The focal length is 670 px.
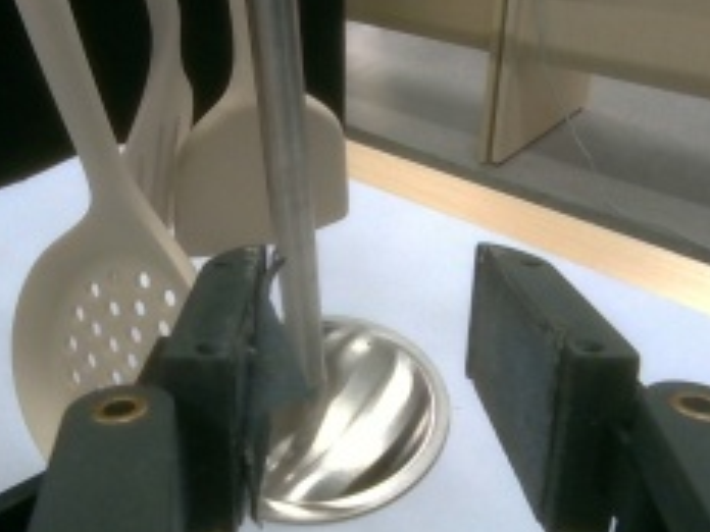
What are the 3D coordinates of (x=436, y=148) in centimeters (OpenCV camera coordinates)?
(25.4, -37.4, 212.7)

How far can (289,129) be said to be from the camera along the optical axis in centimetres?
26.5

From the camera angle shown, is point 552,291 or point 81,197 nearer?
point 552,291

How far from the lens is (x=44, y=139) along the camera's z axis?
3.418 feet

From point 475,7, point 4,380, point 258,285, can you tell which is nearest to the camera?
point 258,285

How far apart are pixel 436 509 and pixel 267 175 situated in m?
0.175

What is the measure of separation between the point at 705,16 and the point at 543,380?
1.691 meters

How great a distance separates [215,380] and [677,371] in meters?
0.379

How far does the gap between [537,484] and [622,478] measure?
11mm

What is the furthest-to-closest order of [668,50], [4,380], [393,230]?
[668,50]
[393,230]
[4,380]

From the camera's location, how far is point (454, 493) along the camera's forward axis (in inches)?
12.82

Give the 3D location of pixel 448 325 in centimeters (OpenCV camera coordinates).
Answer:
(5.8, 3.7, 42.5)

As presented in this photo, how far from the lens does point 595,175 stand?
6.500 feet

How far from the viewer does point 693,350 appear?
40.6 centimetres

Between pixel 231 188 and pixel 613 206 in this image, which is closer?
pixel 231 188

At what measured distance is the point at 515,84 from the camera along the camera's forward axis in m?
1.897

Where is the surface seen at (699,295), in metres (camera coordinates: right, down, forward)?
(0.235, 0.020, 0.471)

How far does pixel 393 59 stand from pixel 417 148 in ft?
2.540

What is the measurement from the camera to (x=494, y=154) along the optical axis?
6.541ft

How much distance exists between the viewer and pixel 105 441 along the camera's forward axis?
64mm

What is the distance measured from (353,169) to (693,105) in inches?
84.94

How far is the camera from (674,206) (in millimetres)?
1845
